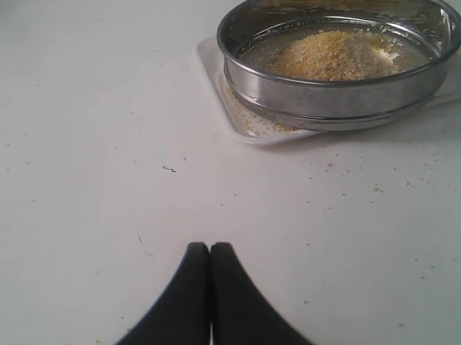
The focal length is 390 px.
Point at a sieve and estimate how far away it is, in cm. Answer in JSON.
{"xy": [333, 88], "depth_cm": 28.5}
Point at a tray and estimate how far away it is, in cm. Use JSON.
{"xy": [216, 88], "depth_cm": 39.5}
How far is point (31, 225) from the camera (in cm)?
29.7
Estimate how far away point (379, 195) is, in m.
0.286
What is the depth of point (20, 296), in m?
0.254
